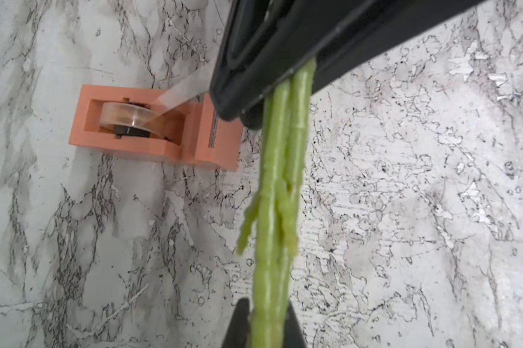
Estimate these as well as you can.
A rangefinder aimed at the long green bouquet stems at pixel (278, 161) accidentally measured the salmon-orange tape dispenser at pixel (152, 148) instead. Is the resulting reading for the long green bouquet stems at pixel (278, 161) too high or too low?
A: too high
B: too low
A
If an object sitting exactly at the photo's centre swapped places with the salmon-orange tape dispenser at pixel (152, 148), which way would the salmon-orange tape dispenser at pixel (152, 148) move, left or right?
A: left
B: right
B
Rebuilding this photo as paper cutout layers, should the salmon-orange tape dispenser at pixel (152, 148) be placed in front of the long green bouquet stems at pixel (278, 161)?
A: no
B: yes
A
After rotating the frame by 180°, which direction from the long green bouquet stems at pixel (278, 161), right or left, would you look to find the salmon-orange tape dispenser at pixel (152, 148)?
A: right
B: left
A
